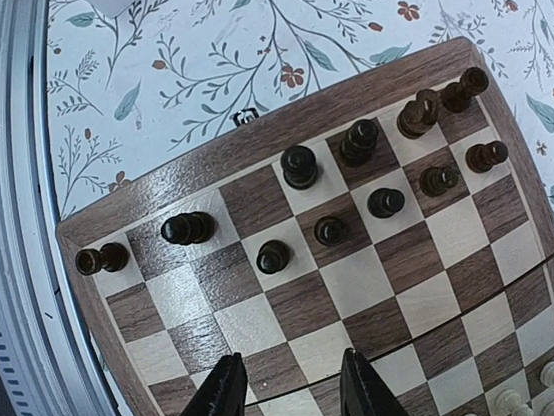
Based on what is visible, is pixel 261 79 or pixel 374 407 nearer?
pixel 374 407

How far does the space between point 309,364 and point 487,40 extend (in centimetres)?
24.0

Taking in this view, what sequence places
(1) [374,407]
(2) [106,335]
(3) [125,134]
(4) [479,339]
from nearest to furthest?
(1) [374,407]
(4) [479,339]
(2) [106,335]
(3) [125,134]

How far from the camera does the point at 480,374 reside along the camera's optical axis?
0.16 metres

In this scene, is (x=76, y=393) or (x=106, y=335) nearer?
(x=106, y=335)

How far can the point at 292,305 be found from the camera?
0.17 metres

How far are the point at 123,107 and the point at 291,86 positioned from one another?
115 millimetres

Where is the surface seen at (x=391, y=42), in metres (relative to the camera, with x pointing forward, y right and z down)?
(0.194, 0.074, -0.107)

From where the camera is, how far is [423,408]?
0.533 feet

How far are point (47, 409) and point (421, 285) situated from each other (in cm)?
30.4

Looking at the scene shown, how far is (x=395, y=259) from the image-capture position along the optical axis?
167mm

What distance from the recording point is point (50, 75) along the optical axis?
0.715 feet

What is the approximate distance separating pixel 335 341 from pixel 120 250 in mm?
127

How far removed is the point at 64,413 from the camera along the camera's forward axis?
21.0cm

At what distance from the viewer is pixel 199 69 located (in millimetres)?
206

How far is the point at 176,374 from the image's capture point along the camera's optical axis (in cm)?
17.6

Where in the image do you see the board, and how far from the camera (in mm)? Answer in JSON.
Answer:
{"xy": [361, 281], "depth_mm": 168}

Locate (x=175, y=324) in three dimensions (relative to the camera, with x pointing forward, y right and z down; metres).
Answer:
(0.177, -0.056, 0.065)
